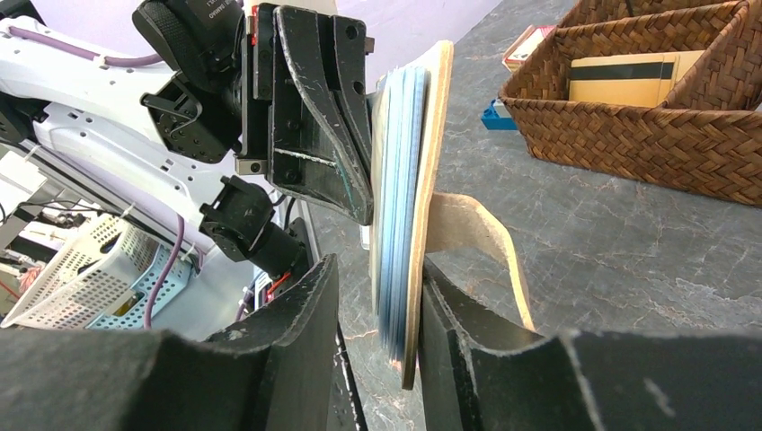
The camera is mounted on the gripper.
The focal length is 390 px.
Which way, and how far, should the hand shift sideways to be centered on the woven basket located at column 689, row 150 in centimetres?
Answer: right: 19.3
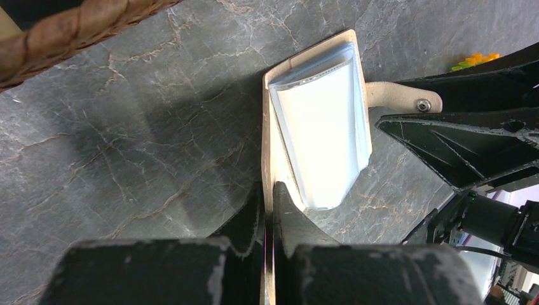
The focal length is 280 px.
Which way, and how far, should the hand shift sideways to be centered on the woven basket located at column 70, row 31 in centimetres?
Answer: left: 3.0
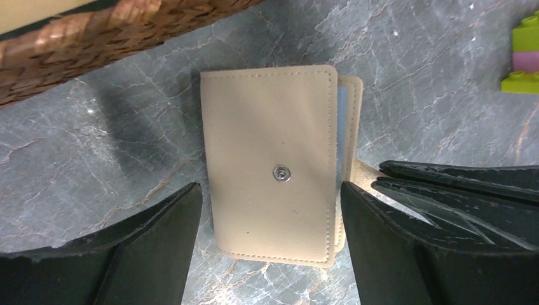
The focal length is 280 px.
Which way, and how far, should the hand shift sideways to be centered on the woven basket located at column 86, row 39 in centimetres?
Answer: left: 4.5
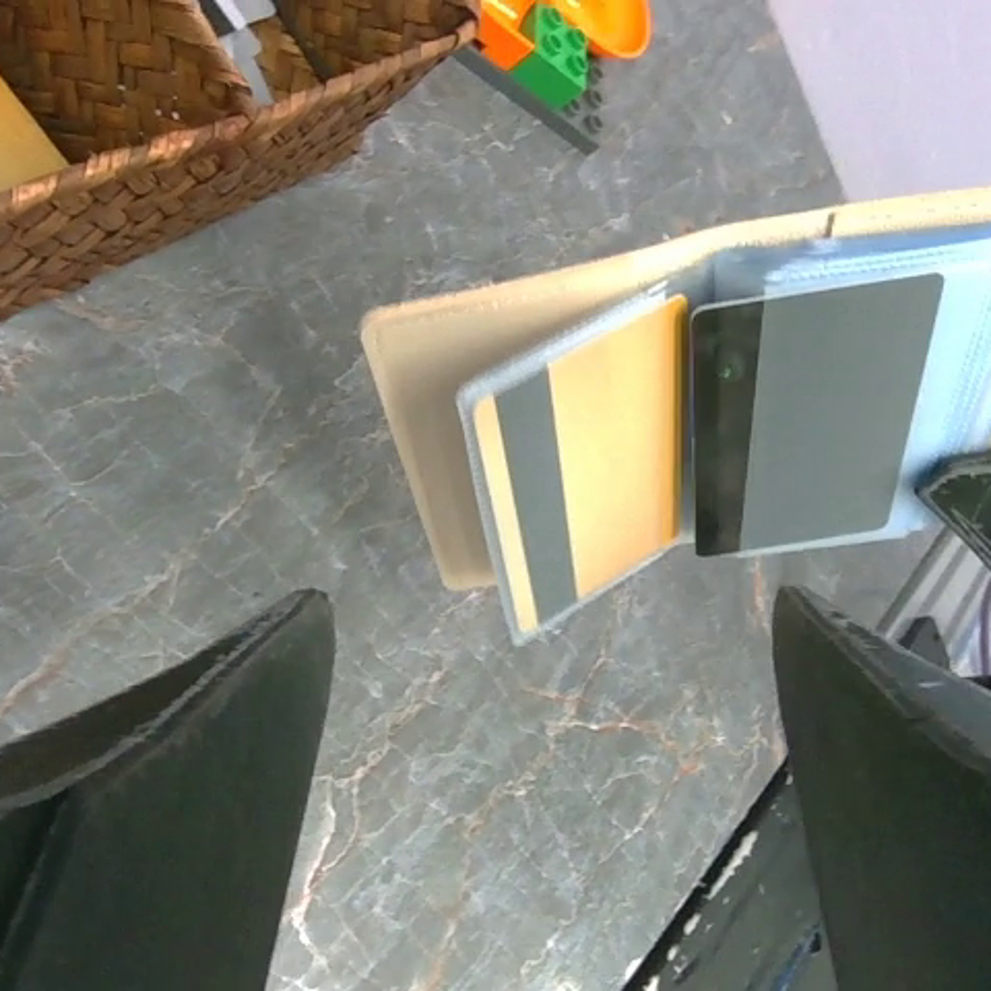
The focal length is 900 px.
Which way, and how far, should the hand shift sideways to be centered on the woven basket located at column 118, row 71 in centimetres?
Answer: left: 10.7
